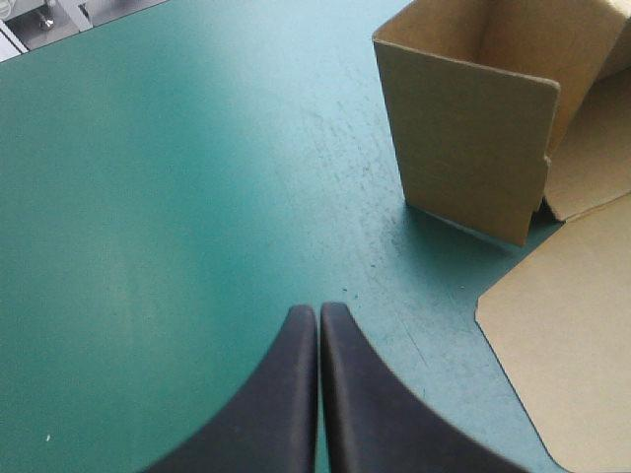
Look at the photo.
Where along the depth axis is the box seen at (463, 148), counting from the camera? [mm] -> 314 mm or so.
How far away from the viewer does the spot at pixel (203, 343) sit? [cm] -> The depth is 38.7 cm.
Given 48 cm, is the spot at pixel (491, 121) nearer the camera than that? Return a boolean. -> true
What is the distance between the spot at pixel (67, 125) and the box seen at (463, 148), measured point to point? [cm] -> They're about 42.9 cm apart.
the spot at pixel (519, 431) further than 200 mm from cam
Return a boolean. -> true
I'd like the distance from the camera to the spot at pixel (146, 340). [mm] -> Close to 397 mm.
